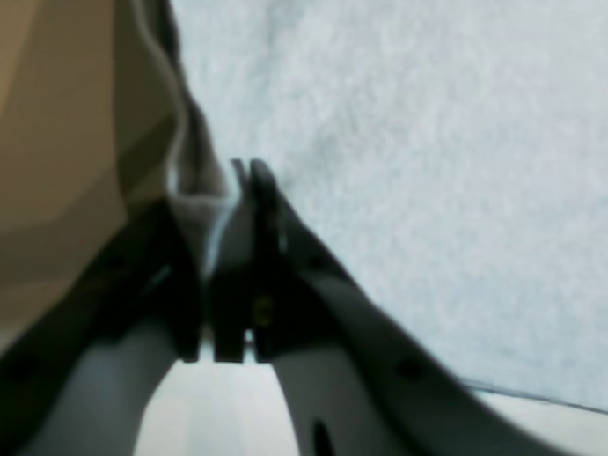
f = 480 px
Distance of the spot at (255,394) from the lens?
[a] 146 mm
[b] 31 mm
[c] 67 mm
a
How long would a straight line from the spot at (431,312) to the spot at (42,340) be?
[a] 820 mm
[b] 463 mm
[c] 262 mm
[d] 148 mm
d
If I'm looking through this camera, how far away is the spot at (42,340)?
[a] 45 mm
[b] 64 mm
b
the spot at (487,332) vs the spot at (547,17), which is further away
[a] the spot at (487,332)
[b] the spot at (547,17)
b
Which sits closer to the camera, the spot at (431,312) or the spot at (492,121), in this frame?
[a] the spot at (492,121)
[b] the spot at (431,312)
b
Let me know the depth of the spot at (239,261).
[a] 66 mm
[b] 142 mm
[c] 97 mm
c
